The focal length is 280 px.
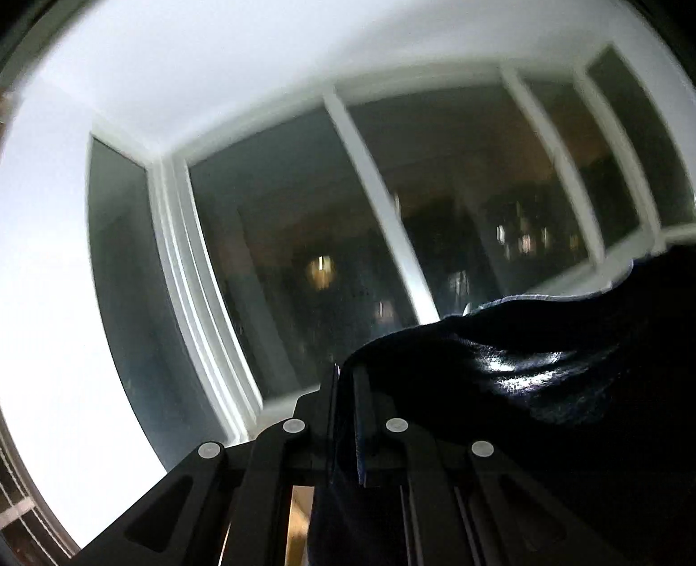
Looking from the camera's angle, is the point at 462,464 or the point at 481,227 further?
the point at 481,227

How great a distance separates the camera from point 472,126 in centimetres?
88.0

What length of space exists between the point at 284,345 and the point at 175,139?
3.153 feet

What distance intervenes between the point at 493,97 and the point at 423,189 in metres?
0.631

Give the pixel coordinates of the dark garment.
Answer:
(529, 389)

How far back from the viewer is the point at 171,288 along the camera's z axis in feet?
2.770

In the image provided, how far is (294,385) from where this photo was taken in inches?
34.00

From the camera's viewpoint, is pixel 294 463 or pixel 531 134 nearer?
pixel 294 463

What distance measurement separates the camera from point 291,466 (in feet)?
0.216

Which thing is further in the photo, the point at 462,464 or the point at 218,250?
the point at 218,250

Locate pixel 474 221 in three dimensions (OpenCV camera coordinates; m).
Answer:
(0.429, -0.213, 0.856)

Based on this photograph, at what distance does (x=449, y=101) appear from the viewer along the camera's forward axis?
0.891 meters

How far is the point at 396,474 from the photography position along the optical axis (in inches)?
2.58

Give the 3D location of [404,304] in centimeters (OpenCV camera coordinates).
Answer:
(17.4, 6.6, 84.7)

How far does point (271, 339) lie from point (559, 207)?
3.970ft

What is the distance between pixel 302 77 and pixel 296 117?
18.5 centimetres

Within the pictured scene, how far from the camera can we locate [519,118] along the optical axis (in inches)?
34.33

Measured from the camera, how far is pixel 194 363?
0.829m
